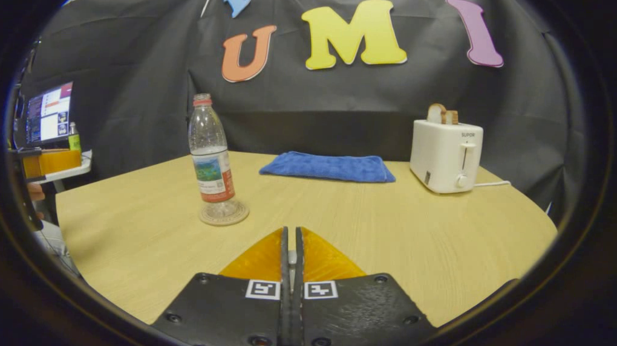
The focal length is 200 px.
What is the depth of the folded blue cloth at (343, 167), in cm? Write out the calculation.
True span ≈ 35.3 cm
Edges: (267, 164), (389, 170)
Span in pixels = √((389 - 267)² + (170 - 164)²) = 122 px
Depth = focal length · true span / span in pixels = 200 · 35.3 / 122 = 57.9 cm
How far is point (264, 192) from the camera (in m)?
0.43
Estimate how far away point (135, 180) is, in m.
0.50
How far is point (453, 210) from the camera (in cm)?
26.6
